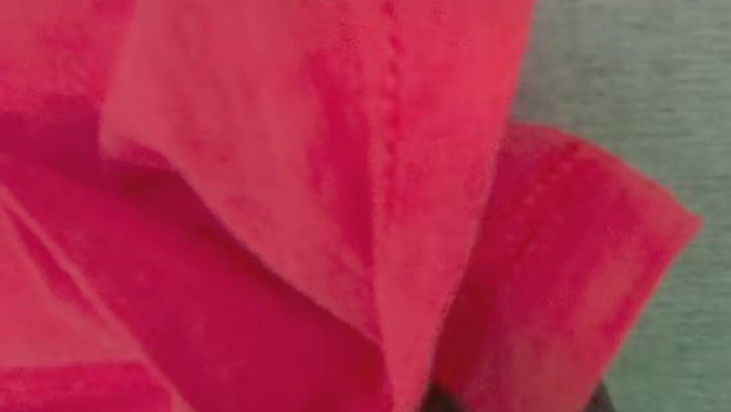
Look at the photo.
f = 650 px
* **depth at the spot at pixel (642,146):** 3.9 in
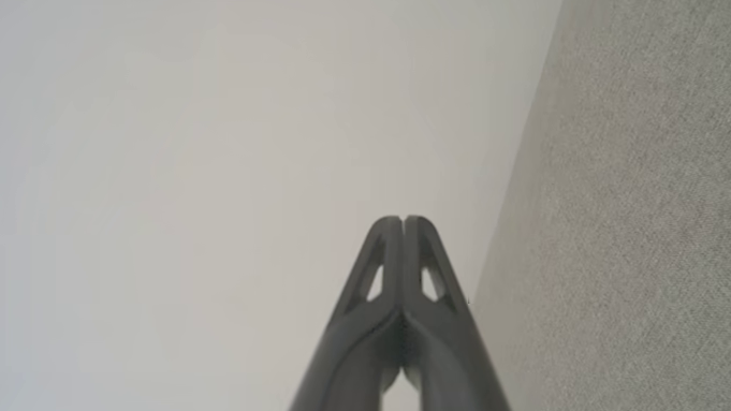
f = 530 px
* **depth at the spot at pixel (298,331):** 32.8 in
